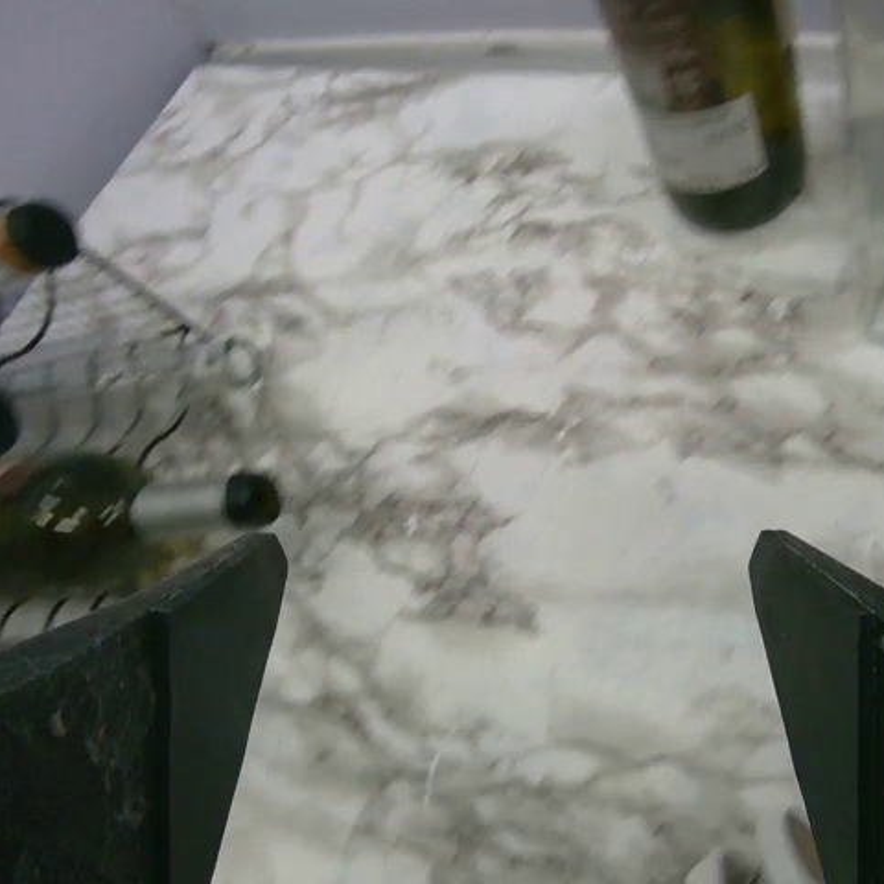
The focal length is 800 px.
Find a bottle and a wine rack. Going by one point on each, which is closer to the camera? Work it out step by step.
Bottle: at (702, 50), depth ~ 30.9 cm
Wine rack: at (188, 372), depth ~ 49.0 cm
Compare the depths: 30.9 < 49.0
Closer: bottle
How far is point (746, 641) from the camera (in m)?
0.31
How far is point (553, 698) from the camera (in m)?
0.33
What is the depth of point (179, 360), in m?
0.49
